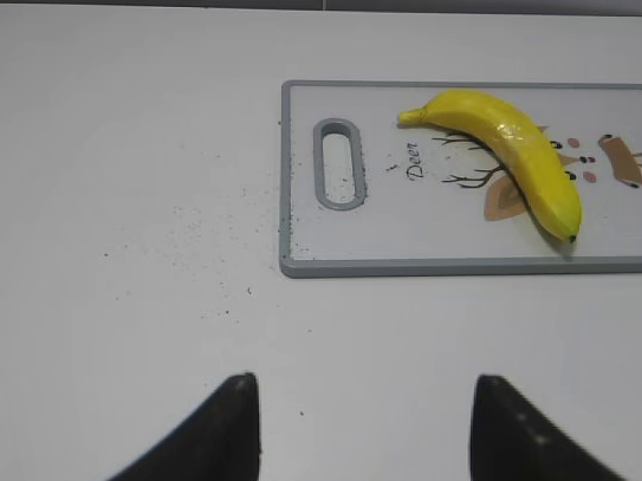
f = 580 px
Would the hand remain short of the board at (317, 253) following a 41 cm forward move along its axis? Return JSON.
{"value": false}
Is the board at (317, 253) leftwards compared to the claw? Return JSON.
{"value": true}
